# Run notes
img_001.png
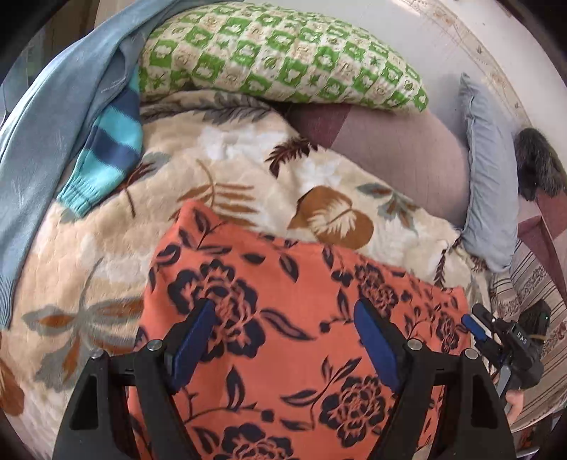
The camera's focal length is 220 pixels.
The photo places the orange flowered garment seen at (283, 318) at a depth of 6.8 inches.
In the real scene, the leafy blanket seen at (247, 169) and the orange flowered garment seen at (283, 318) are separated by 7.7 inches, point to point.
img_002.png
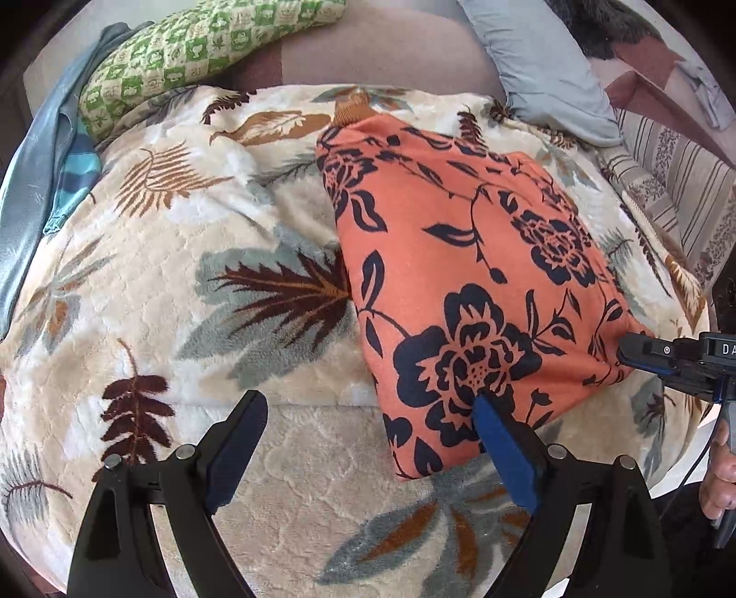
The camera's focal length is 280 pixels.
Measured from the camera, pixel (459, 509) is 4.9 inches away.
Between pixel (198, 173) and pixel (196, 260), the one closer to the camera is pixel (196, 260).
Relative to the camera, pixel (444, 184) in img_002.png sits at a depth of 6.5 inches.
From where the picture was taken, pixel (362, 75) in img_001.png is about 10.0 inches away.
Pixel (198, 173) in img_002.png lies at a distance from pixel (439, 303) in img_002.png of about 11.3 inches.
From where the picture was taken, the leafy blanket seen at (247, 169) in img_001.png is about 10.8 inches away.
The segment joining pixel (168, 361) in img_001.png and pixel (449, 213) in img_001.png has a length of 26.5 inches.
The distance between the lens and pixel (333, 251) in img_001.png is 9.1 inches.
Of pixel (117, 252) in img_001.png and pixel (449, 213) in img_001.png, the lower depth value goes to pixel (117, 252) in img_001.png.
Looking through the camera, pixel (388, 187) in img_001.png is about 15.2 inches away.
